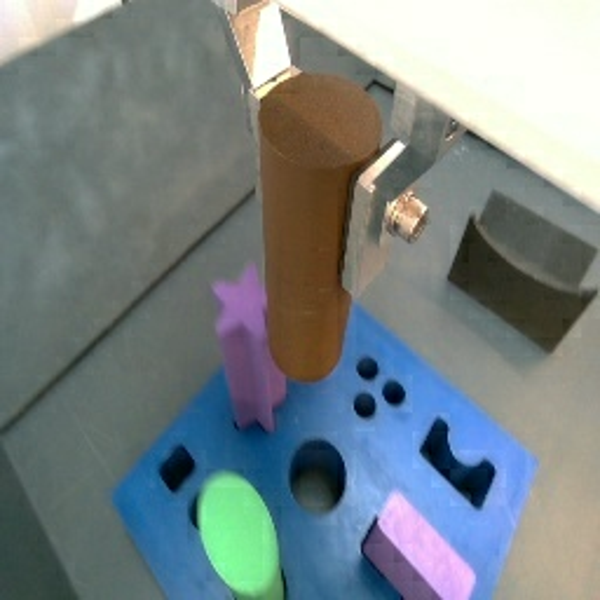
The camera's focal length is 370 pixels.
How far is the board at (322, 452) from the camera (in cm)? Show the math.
Real span ≈ 29.0 cm
Opposite edges: (148, 452), (528, 452)
Span in the image = 528 − 148 = 380 px
Depth = focal length × real span ÷ span in the image = 370 × 29.0 ÷ 380 = 28.2 cm
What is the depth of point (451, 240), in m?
0.46
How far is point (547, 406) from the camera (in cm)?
35.0
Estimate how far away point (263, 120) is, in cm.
12.3
